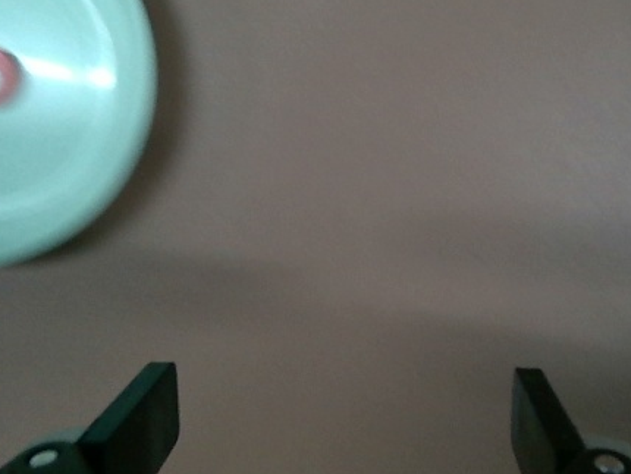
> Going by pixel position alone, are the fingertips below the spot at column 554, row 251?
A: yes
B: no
A
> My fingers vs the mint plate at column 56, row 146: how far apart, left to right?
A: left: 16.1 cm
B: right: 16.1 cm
A
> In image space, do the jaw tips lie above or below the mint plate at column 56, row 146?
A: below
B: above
A
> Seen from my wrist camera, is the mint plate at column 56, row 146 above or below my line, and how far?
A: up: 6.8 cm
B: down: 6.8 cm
A
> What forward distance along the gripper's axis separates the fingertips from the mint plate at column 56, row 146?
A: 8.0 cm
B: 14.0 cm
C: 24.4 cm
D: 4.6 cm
B
